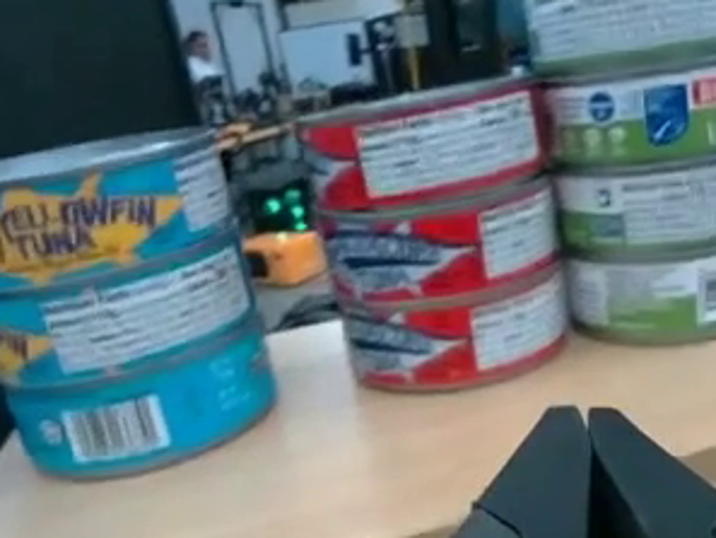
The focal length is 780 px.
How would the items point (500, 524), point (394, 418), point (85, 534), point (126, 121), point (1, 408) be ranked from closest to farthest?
1. point (500, 524)
2. point (85, 534)
3. point (394, 418)
4. point (1, 408)
5. point (126, 121)

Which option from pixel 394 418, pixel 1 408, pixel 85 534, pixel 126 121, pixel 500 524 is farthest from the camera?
pixel 126 121

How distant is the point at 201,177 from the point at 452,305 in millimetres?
93

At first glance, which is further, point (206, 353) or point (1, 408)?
point (1, 408)

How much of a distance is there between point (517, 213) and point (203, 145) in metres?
0.11

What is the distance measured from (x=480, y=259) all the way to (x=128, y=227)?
112 mm

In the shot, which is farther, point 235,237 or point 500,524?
point 235,237

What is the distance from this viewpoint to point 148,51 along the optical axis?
1.84 meters

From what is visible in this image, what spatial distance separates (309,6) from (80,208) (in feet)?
13.73

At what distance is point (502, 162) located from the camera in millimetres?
265

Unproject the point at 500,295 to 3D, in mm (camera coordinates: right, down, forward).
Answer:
(51, 9, 274)

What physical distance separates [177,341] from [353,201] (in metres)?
0.07

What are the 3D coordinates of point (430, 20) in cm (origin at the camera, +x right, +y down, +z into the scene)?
(11.0, -36.4, 117.1)

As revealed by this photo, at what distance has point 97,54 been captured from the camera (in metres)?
1.79

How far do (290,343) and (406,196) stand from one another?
0.420 feet

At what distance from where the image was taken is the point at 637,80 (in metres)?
0.26

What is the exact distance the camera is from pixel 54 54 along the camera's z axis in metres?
1.75

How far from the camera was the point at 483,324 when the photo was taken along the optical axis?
27.5 cm

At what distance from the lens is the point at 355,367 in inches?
12.19

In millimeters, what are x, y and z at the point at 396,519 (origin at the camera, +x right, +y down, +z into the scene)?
(11, 68, 209)

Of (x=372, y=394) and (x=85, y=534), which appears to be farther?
(x=372, y=394)

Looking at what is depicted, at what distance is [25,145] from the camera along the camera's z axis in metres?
1.74

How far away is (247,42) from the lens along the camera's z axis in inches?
163.55
